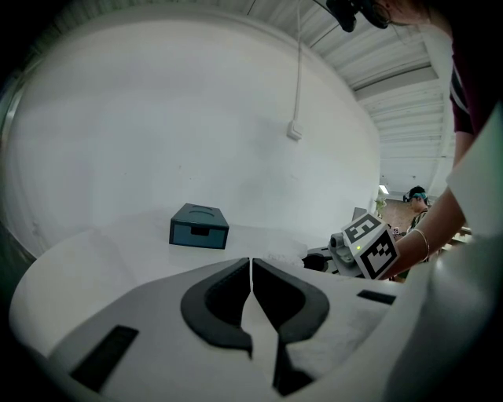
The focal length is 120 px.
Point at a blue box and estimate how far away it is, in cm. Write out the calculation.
Position in the image: (196, 225)
Edges: (170, 222), (228, 229)
Apparent size = √((228 - 170)² + (229 - 222)²) = 58 px
Physical size ≈ 14.9 cm
Distance from the camera = focal length · physical size / apparent size = 120 · 14.9 / 58 = 30.8 cm
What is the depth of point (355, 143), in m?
0.93
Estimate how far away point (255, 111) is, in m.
0.53
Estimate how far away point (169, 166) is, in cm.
43.2
